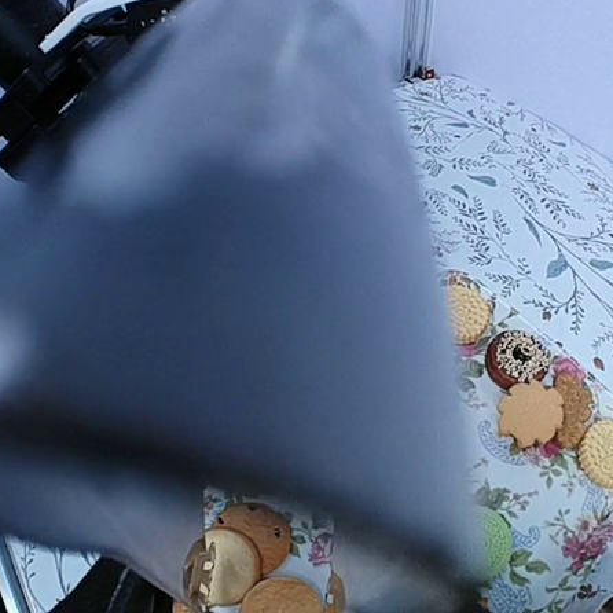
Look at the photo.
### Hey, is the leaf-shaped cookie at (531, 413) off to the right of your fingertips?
Yes

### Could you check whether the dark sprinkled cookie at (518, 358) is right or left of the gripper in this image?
Right

